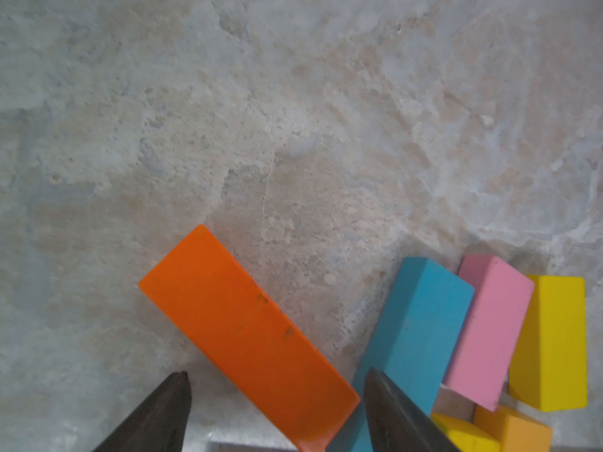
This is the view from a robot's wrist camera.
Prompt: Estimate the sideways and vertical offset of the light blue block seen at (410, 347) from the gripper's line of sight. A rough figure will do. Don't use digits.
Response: Fifty-four millimetres right, then four millimetres up

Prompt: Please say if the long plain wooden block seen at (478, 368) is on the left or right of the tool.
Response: Right

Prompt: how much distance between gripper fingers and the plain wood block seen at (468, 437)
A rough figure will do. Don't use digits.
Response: Eighty-eight millimetres

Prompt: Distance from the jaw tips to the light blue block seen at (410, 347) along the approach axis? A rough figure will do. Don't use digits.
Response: Eleven millimetres

